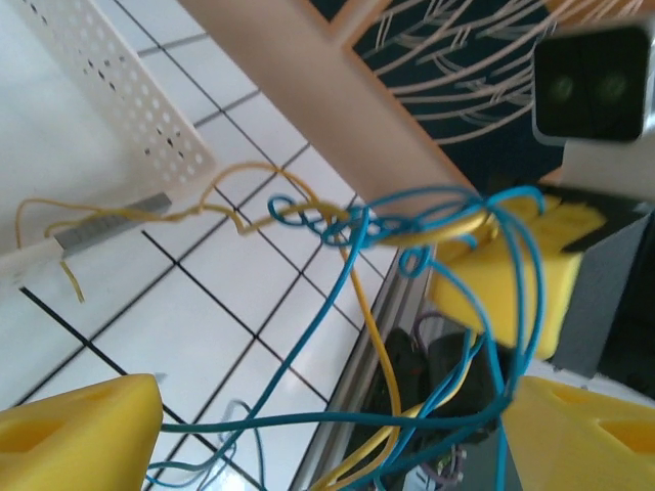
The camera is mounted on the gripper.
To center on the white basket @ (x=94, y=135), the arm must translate left.
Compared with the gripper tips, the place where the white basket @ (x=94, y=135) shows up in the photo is higher.
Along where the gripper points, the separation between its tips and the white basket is 0.305 metres.
